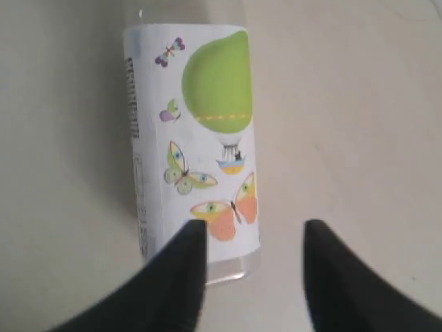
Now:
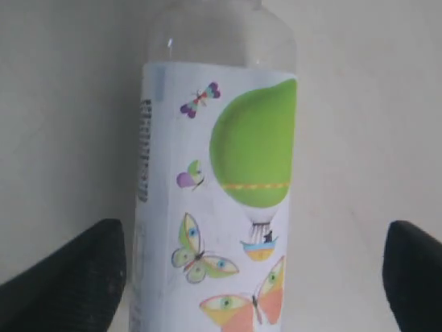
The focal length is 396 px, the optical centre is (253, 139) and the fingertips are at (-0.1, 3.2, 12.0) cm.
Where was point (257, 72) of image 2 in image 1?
[213, 28]
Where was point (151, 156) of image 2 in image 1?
[138, 101]
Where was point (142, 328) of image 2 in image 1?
[148, 234]
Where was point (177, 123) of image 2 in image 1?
[154, 72]
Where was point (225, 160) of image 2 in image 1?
[195, 98]
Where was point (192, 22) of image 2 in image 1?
out of view
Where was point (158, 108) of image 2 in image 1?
[137, 62]
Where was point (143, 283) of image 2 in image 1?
[145, 200]
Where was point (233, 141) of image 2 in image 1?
[199, 82]
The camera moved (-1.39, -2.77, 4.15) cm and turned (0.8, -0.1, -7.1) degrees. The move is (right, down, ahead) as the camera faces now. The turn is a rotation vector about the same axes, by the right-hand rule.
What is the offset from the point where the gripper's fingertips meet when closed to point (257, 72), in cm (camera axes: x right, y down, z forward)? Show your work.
Match in image 1: (213, 28)
Lens distortion: small
Corrected for the turn = (213, 28) rotated by (-0.8, 0.1, 7.1) degrees = (227, 30)
Parallax in y = 30 - 72 = -42 px
Pixels from centre = 30 - 139 = -109 px
Depth = (focal length * move down - pixels from centre * move ahead) / parallax = (396 * (-2.77) - (-109) * 4.15) / (-42) = (-1096.92 - (-452.35)) / (-42) = -644.57 / (-42) = 15.3 cm
Right of the camera = (x - centre x) * depth / focal length = (257 - 253) * 15.3 / 396 = 0.2 cm
Down from the camera = (y - centre y) * depth / focal length = (72 - 139) * 15.3 / 396 = -2.6 cm
From the fingertips = (right, down, depth) - fingertips = (0.2, -2.6, 15.3) - (-0.1, 3.2, 12.0) = (0.3, -5.8, 3.3) cm
Between the fingers? no
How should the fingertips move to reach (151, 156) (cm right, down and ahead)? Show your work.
Match in image 1: (138, 101)
Lens distortion: small
Corrected for the turn = (138, 101) rotated by (-0.8, 0.1, 7.1) degrees = (144, 93)
Parallax in y = 93 - 156 = -63 px
Pixels from centre = 93 - 139 = -46 px
Depth = (focal length * move down - pixels from centre * move ahead) / parallax = (396 * (-2.77) - (-46) * 4.15) / (-63) = (-1096.92 - (-190.9)) / (-63) = -906.02 / (-63) = 14.4 cm
Right of the camera = (x - centre x) * depth / focal length = (151 - 253) * 14.4 / 396 = -3.7 cm
Down from the camera = (y - centre y) * depth / focal length = (156 - 139) * 14.4 / 396 = 0.6 cm
From the fingertips = (right, down, depth) - fingertips = (-3.7, 0.6, 14.4) - (-0.1, 3.2, 12.0) = (-3.6, -2.6, 2.4) cm
Between the fingers? no
